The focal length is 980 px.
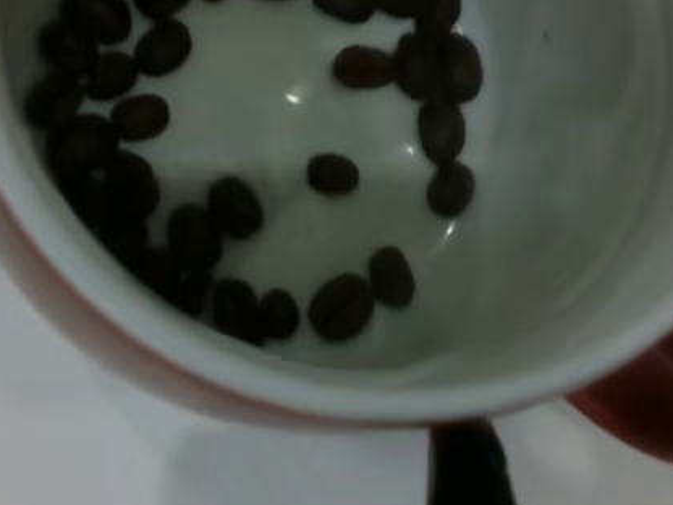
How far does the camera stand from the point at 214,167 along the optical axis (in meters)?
0.173

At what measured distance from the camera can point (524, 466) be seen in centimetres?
18.2

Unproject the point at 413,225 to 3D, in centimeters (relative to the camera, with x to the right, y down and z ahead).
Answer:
(1.4, -0.5, 18.0)

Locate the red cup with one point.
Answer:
(599, 141)

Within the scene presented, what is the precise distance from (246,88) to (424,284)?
0.156 ft

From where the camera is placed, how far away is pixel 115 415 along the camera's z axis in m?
0.167

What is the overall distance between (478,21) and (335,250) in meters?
0.051

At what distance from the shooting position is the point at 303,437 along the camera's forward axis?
0.571 feet

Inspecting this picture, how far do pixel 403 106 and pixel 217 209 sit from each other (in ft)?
0.129

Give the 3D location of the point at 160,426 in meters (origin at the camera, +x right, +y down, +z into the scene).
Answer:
(-0.030, 0.030, 0.169)

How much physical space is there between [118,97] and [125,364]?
1.87 inches

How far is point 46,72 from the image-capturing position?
16.6cm

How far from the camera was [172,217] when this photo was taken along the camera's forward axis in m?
0.170

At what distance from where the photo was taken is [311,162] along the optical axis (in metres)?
0.176

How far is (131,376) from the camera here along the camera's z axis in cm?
15.9
